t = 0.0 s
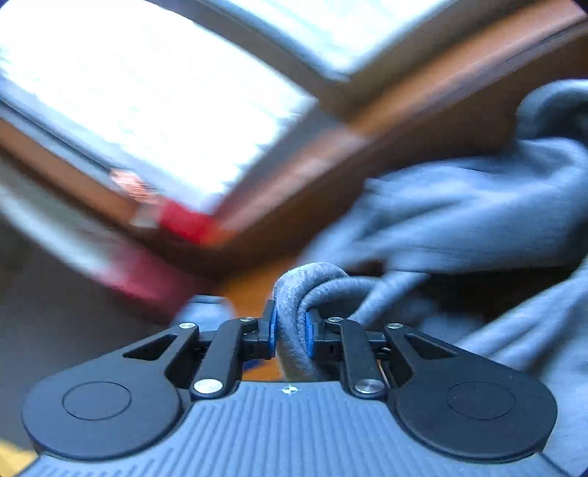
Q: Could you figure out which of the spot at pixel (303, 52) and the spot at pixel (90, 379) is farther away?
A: the spot at pixel (303, 52)
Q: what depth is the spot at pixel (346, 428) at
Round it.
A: 2 in
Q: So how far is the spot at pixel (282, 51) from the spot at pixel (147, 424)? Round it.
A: 15 in
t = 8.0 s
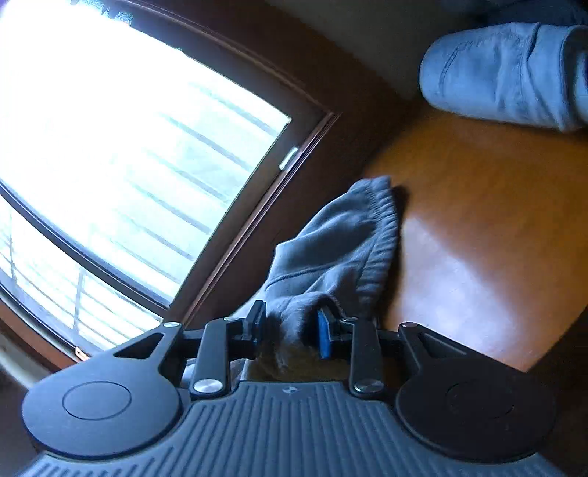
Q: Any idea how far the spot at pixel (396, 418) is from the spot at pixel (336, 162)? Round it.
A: 17 in
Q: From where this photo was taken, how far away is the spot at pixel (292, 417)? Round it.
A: 2 in
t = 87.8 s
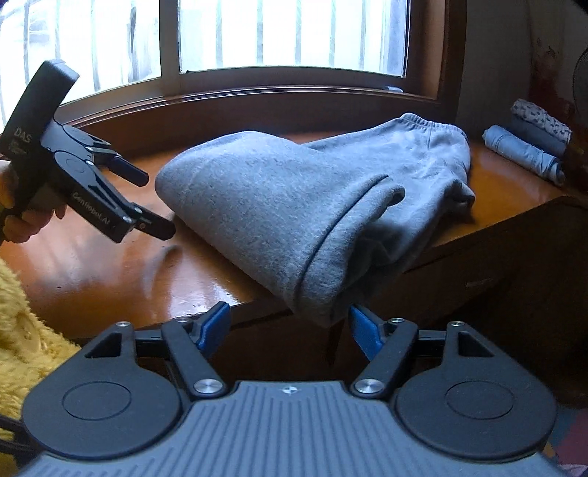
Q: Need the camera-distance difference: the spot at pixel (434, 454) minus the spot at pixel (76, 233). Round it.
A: -7 in
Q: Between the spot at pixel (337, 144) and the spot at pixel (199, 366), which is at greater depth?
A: the spot at pixel (337, 144)
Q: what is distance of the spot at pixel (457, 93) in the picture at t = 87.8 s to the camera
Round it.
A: 24 in
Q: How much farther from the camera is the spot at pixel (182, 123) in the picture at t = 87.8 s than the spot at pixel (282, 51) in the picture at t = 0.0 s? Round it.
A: 5 in
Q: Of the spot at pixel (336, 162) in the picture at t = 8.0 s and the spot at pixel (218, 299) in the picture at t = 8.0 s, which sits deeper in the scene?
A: the spot at pixel (218, 299) in the picture at t = 8.0 s
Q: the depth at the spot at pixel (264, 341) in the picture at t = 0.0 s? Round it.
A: 4 in
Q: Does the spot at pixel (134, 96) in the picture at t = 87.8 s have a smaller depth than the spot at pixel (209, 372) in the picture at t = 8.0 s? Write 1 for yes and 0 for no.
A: 0
